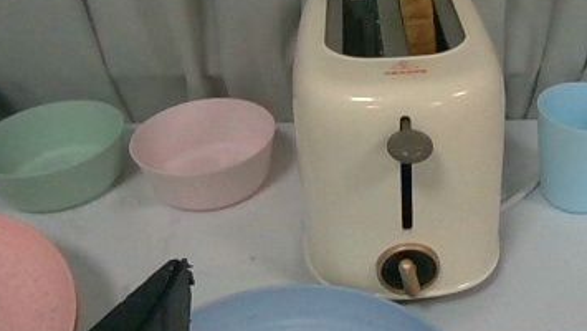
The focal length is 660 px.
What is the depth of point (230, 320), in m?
0.401
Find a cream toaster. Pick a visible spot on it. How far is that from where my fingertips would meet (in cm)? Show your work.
Where the fingertips would meet: pixel (431, 263), depth ~ 10.0 cm
Cream toaster: pixel (399, 131), depth ~ 35.1 cm
Forward = object depth - fingertip depth = 35.1 - 10.0 = 25.1 cm
Right of the fingertips ~ 0.3 cm
Down from the fingertips ~ -1.4 cm
Total distance = sqrt(forward**2 + right**2 + down**2) = sqrt(25.1**2 + 0.3**2 + (-1.4)**2) = 25.1 cm
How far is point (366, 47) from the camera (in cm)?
42.3
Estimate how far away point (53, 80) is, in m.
0.599
